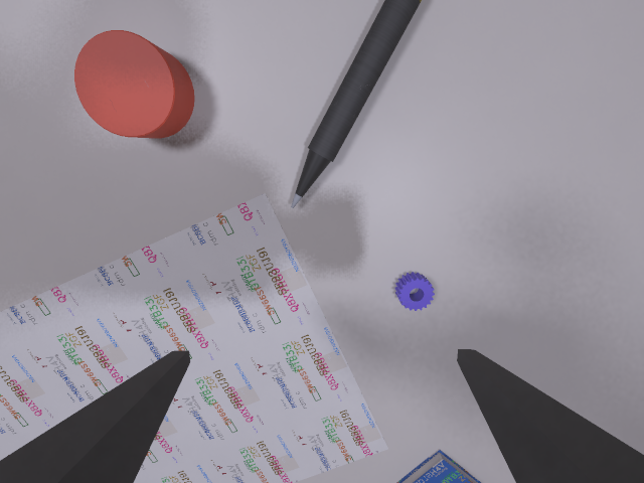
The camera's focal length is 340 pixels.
Determine whether the spot at [57, 157] is positioned at a distance of less than 30 cm from the camera. -> yes
How far from the camera would you say the cylinder @ [133, 86] is? -> The cylinder @ [133, 86] sits about 16.3 cm away.
Is the gear @ [417, 297] or is the marker @ [355, 89] the farther one from the camera? -> The gear.
From the camera's point of view, which is nearer: the spot at [124, 51] or the spot at [335, 288]? -> Should be the spot at [124, 51].
Distance from the cylinder @ [133, 86] to the gear @ [417, 297]? -> Around 19.4 cm.
What's the distance from my viewpoint to the spot at [639, 130]? -> Approximately 20.0 cm.
